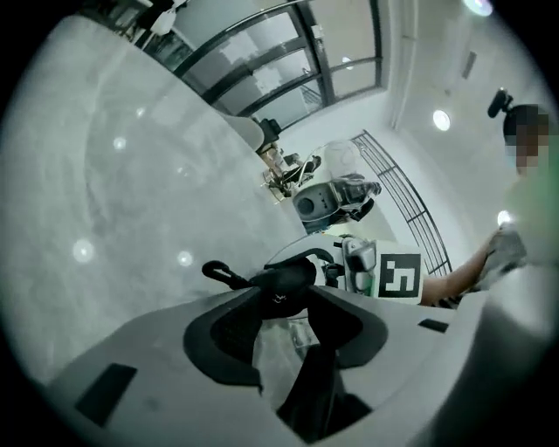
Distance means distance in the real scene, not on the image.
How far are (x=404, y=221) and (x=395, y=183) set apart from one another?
1057mm

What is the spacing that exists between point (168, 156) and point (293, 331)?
0.320 metres

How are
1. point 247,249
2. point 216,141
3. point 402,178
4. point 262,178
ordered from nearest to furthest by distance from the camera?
point 247,249
point 216,141
point 262,178
point 402,178

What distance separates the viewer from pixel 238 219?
209 millimetres

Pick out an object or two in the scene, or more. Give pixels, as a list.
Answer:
- pull cord (223, 273)

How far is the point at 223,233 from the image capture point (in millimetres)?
163

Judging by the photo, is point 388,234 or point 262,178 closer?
point 262,178

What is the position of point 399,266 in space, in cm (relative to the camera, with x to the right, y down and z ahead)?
(13.1, 4.9, 11.6)

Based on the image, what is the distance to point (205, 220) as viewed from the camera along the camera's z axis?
14.6cm

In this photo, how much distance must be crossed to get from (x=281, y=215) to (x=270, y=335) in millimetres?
359

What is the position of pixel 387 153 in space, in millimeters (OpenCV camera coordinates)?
(3069, -2048, 3009)

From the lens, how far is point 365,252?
0.134m

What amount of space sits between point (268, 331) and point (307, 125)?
3.709 meters

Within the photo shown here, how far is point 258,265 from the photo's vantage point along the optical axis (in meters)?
0.201

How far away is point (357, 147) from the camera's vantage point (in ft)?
1.305

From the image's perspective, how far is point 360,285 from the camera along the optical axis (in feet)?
0.465

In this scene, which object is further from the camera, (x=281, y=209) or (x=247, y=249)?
(x=281, y=209)

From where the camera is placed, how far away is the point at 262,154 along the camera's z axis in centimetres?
251.6
